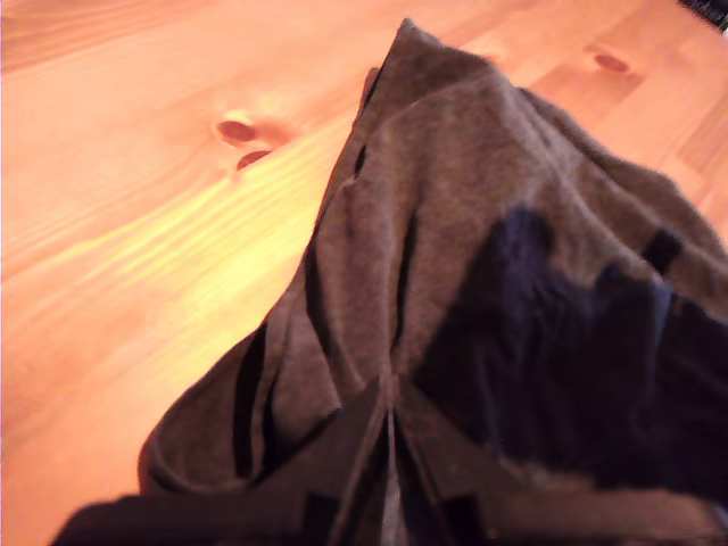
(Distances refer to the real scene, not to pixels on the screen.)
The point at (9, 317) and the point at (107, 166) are 0.075 m apart.
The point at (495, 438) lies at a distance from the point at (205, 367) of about 0.109 m.
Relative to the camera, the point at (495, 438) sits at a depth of 0.190 m.
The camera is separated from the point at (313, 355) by 0.180 m.
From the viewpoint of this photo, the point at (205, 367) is 0.185 m away.
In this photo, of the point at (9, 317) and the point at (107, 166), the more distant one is the point at (107, 166).
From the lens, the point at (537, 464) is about 0.193 m away.
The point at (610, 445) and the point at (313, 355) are 0.121 m apart.
